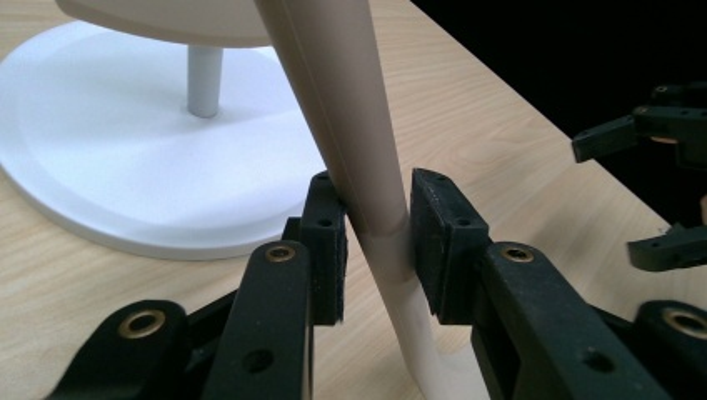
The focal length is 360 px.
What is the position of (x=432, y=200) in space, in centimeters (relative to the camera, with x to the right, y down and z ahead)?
(2.1, 0.0, 9.2)

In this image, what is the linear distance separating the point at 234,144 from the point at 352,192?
162 millimetres

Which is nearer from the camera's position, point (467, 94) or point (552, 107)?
point (467, 94)

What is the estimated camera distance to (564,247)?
31.2 cm

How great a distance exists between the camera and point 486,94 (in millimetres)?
446

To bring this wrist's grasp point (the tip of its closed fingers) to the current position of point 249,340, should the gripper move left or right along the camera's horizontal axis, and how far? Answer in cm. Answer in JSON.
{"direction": "left", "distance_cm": 2.6}

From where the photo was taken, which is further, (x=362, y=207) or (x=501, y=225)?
(x=501, y=225)

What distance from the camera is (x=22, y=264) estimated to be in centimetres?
15.5

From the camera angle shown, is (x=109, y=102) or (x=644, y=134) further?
(x=644, y=134)

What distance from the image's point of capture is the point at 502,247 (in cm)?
7.7

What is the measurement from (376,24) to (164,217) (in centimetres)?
37.7

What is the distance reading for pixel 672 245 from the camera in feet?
0.598

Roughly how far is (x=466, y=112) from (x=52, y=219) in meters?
0.368

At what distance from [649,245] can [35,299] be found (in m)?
0.292

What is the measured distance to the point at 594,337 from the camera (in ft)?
0.174

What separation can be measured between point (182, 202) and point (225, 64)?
132mm

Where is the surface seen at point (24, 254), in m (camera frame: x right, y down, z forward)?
(-0.144, 0.024, 0.158)

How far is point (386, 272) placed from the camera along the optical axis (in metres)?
0.106

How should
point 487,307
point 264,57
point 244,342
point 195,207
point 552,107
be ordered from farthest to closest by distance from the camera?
point 552,107 → point 264,57 → point 195,207 → point 487,307 → point 244,342

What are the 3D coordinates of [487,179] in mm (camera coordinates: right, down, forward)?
(126, -19, 332)

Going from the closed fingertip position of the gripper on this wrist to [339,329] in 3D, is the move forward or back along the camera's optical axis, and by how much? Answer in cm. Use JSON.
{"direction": "forward", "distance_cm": 7.8}

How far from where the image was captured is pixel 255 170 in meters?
0.221

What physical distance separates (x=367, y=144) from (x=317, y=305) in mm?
40

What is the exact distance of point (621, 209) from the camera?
399mm

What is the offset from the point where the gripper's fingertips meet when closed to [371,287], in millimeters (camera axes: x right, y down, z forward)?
(1, 45, 101)

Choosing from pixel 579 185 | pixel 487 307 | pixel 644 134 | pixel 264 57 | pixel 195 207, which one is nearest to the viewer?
pixel 487 307

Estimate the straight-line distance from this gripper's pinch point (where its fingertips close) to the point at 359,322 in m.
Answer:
0.105
